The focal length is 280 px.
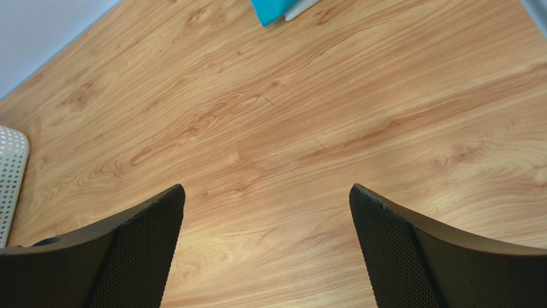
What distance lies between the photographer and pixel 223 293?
1.184 feet

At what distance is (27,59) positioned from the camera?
0.658 m

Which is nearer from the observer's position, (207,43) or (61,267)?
(61,267)

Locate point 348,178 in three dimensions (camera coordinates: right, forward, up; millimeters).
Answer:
(89, 313, -28)

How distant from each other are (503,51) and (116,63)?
1.969 feet

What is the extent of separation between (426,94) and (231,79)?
0.837ft

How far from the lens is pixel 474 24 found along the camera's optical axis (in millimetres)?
280

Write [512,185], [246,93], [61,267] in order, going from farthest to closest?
1. [246,93]
2. [512,185]
3. [61,267]

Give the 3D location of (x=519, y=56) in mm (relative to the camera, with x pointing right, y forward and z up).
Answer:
(238, 260, 92)

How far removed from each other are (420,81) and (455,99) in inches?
1.54

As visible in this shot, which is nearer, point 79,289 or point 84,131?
point 79,289

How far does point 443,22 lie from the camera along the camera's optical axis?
293mm

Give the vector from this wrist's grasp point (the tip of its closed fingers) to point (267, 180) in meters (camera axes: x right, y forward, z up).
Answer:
(-0.003, 0.207, -0.018)

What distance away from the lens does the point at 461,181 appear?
0.265 meters

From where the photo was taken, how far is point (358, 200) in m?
0.134

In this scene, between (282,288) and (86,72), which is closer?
(282,288)

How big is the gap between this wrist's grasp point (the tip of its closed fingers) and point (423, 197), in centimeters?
20.4

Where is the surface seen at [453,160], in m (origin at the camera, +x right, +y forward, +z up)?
(0.182, 0.271, -0.007)

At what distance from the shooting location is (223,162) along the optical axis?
39.1 cm

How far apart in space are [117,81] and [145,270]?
0.525 m

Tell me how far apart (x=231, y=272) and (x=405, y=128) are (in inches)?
10.83

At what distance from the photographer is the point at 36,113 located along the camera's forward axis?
0.645 meters

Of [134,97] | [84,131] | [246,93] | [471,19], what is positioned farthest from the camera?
[84,131]

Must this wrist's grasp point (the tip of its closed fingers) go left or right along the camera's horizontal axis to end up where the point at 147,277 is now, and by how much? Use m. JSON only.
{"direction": "left", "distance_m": 0.045}

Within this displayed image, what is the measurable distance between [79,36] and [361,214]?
0.737 m

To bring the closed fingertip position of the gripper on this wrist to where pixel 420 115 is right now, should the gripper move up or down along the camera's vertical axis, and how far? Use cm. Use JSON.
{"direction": "up", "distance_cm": 5.7}

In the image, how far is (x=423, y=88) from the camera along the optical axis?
0.959 feet
